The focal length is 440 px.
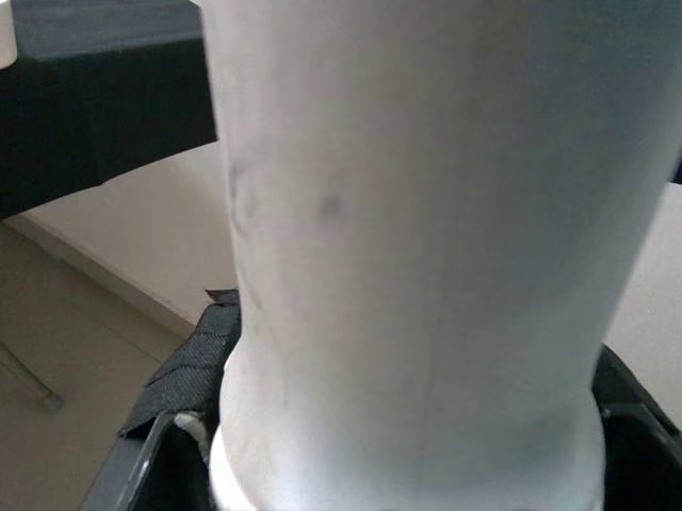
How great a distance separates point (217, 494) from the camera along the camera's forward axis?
0.059m

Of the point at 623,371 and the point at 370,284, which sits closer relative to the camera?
the point at 370,284

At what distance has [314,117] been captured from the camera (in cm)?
4.6

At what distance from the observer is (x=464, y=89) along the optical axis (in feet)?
0.138

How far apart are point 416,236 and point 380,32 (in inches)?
0.80

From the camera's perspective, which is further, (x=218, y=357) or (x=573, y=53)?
(x=218, y=357)

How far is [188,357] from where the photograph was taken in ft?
0.232

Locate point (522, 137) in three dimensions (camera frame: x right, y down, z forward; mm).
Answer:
(18, -12, 43)

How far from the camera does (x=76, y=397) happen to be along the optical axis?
0.817 metres

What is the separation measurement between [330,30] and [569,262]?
0.037 m

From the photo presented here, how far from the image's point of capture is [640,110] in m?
0.046

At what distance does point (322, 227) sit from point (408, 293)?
1.2cm

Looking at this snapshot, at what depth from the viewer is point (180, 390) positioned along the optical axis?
65mm

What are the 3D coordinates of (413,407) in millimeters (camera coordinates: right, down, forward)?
(9, 19, 53)

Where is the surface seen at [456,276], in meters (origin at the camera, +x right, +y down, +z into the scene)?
(0.012, 0.003, 0.047)

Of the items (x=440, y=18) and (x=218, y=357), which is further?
(x=218, y=357)

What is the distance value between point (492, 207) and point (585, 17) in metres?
0.020

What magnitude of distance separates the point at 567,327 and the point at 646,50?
32mm

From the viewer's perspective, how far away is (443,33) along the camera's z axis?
4.1 centimetres

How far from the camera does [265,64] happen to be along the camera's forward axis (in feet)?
0.168
